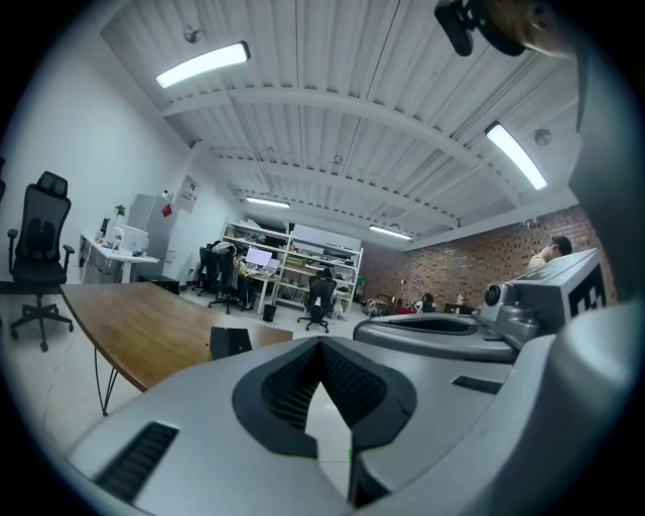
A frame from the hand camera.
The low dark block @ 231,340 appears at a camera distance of 0.4 metres.
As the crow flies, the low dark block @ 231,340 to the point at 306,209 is 4.0 metres.
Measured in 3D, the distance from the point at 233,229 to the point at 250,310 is 2.5 metres.
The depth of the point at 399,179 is 2.2 metres.
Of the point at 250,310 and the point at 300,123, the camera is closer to the point at 300,123.
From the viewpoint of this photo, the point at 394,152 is 1.7 metres away.
